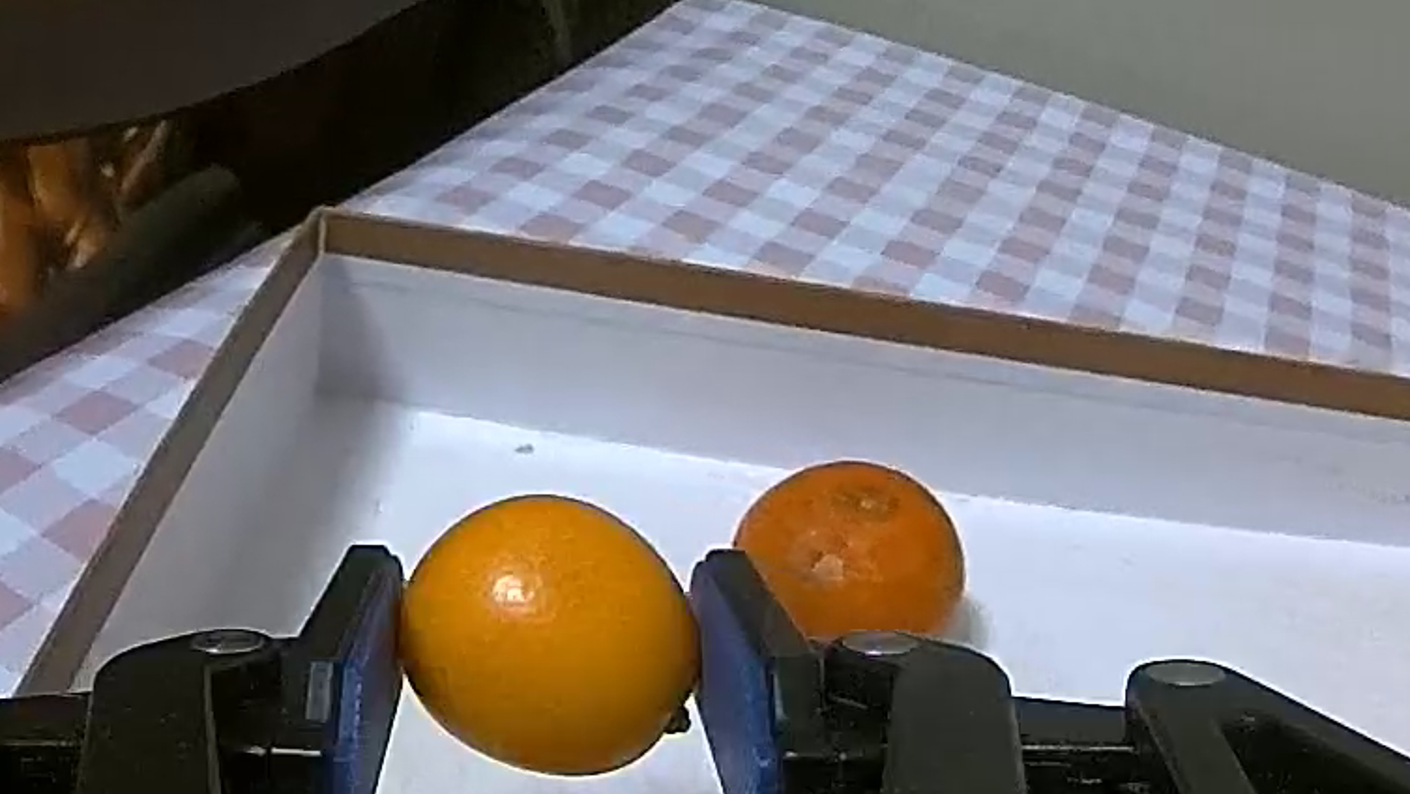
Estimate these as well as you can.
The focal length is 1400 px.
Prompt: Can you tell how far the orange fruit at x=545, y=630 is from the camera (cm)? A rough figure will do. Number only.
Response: 13

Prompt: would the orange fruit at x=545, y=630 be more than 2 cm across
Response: yes

